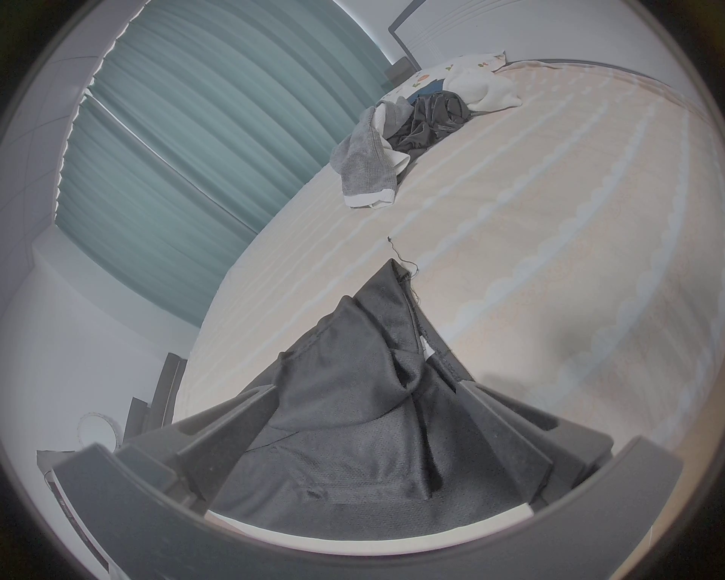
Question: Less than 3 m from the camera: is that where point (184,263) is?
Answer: yes

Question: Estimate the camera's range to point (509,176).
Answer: It's 0.174 m away.

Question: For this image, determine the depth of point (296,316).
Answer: Estimated at 0.298 m.

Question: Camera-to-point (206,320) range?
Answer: Estimated at 1.004 m.

